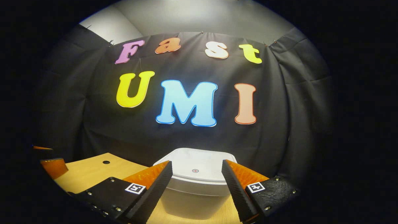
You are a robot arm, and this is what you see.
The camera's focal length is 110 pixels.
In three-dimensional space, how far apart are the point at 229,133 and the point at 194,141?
Estimated: 0.206 m.

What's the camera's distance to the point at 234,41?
0.732 m or so.

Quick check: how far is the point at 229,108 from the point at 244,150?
Close to 0.320 m.

